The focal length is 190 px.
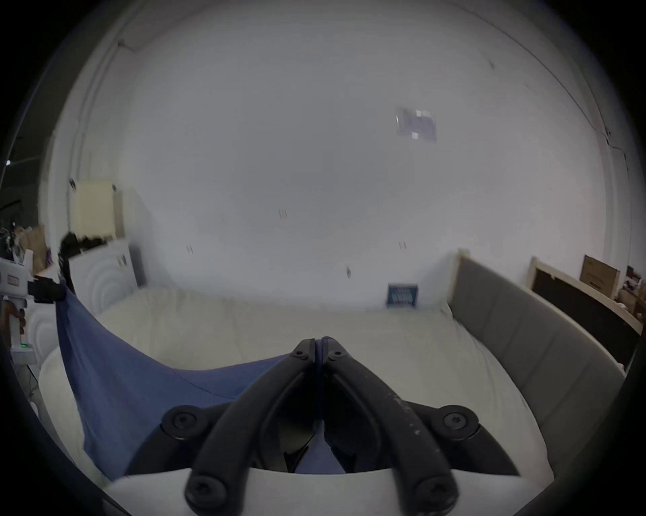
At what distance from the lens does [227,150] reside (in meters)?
0.852

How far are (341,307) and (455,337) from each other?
58.8cm

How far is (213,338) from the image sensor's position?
2.123ft

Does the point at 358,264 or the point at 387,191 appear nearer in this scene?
the point at 387,191

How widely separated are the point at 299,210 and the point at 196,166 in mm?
706

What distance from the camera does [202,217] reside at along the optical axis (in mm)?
965

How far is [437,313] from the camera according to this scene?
34.18 inches

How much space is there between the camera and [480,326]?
58.3 centimetres

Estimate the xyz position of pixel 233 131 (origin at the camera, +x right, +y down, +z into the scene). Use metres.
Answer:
(-0.489, -0.693, 0.820)

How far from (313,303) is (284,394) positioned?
3.281ft

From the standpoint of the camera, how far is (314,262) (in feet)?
3.238

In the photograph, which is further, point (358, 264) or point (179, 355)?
point (358, 264)

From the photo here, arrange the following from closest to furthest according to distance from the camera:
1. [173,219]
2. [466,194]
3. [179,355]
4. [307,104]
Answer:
[179,355] → [307,104] → [466,194] → [173,219]

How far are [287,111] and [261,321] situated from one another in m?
1.043

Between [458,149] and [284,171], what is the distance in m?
0.953

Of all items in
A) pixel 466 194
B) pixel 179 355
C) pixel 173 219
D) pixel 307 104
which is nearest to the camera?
pixel 179 355

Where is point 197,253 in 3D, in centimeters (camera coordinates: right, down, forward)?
(-78.6, -3.3, 102.7)

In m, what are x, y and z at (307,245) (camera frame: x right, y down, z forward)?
(-0.079, -0.068, 0.965)

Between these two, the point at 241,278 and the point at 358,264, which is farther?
the point at 241,278

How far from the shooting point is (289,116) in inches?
31.01

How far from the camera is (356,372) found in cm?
7.2

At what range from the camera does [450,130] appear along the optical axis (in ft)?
2.406

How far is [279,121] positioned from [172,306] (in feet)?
3.684
